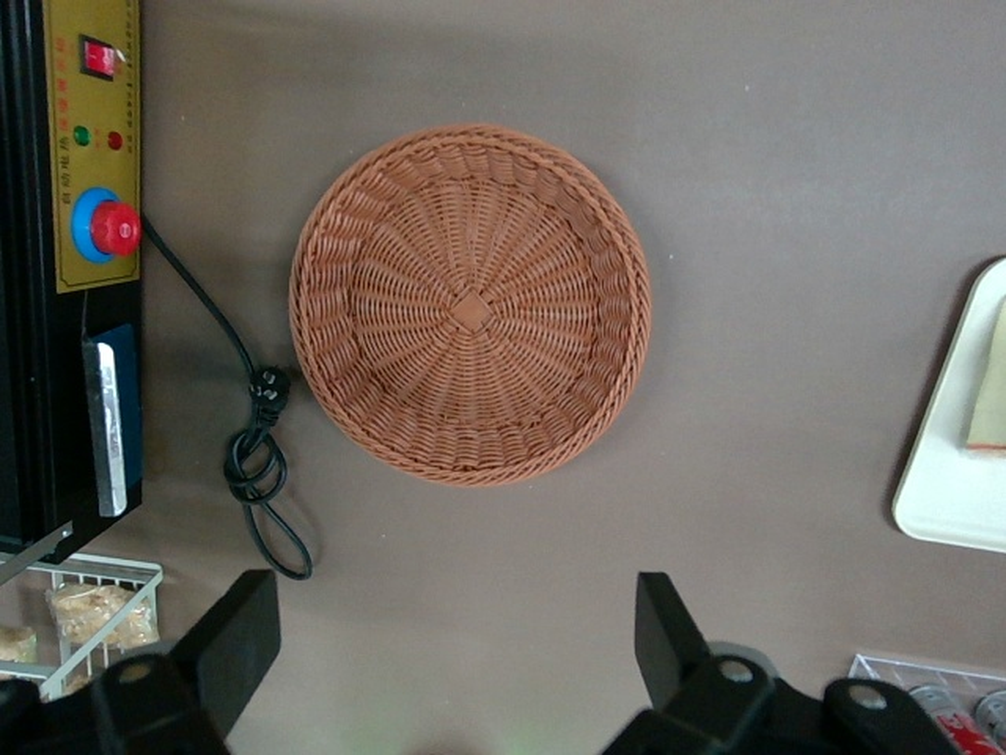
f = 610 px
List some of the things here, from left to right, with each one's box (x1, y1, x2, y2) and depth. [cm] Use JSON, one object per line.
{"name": "white wire basket", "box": [0, 554, 163, 700], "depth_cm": 66.4}
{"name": "packaged bread", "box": [49, 584, 159, 650], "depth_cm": 62.1}
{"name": "round wicker basket", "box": [291, 124, 651, 486], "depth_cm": 52.6}
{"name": "white tray", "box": [893, 260, 1006, 552], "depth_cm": 56.3}

